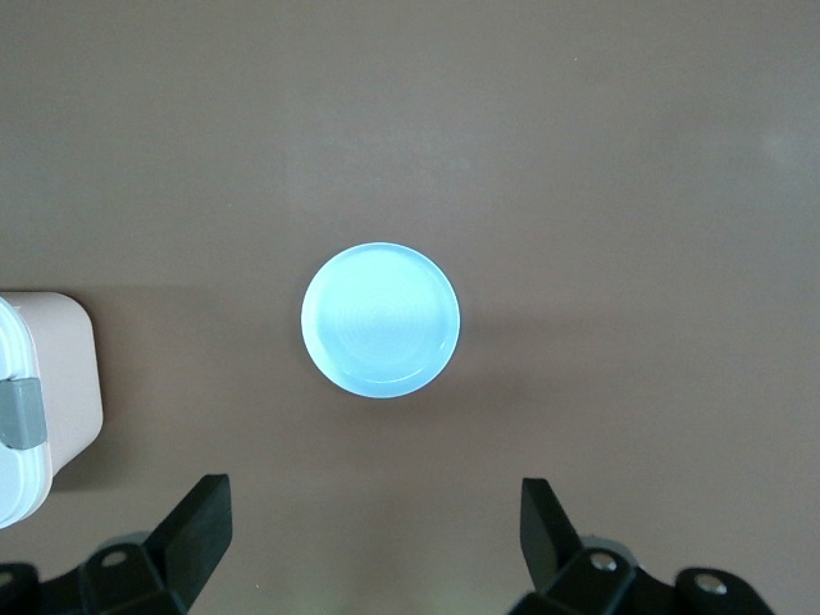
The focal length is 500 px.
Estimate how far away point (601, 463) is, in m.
0.63
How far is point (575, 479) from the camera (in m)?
0.63
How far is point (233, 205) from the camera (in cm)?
57.3
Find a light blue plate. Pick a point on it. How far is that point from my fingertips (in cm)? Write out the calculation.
Where the fingertips would meet: pixel (380, 490), depth ~ 16.4 cm
Light blue plate: pixel (379, 308), depth ~ 58.9 cm
Ahead = object depth - fingertip depth = 58.9 - 16.4 = 42.5 cm
Right of the fingertips ~ -2.9 cm
Down from the fingertips ~ -6.2 cm
Total distance = sqrt(ahead**2 + right**2 + down**2) = sqrt(42.5**2 + (-2.9)**2 + (-6.2)**2) = 43.0 cm
